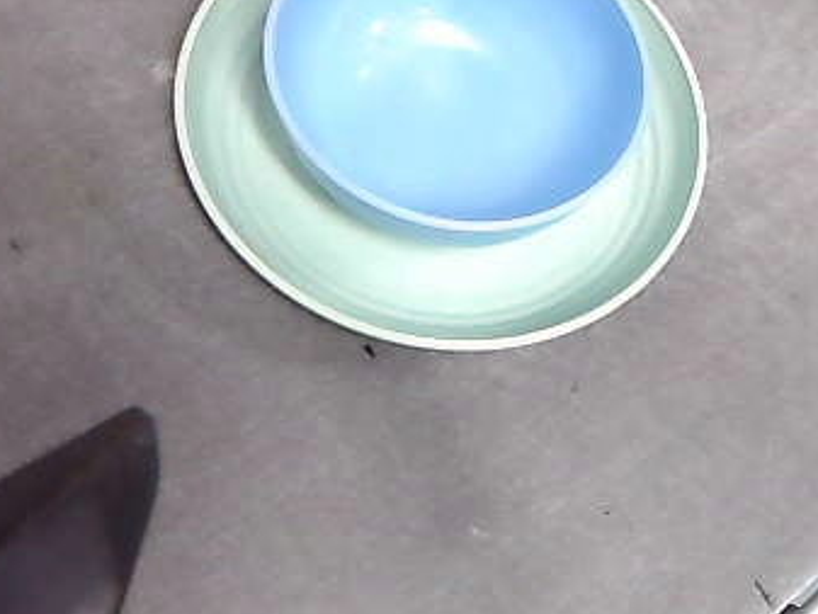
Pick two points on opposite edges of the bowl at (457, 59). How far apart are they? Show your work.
Actual span ≈ 14.1 cm
Edges: (265, 72), (644, 72)
Apparent span = 644 − 265 = 379 px
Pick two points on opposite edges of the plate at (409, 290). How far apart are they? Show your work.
Actual span ≈ 20.2 cm
Edges: (175, 122), (705, 122)
Apparent span = 705 − 175 = 530 px
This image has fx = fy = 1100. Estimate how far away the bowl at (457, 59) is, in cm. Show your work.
Depth = focal length × actual span / apparent span = 1100 × 14.1 / 379 = 40.9 cm
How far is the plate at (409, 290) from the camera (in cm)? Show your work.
Depth = focal length × actual span / apparent span = 1100 × 20.2 / 530 = 41.9 cm
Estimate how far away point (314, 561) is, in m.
0.348
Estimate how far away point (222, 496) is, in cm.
35.1
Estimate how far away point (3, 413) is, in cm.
34.8
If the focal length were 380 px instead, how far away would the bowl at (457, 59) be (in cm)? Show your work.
Depth = focal length × actual span / apparent span = 380 × 14.1 / 379 = 14.1 cm
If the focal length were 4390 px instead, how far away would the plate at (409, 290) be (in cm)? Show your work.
Depth = focal length × actual span / apparent span = 4390 × 20.2 / 530 = 167.3 cm
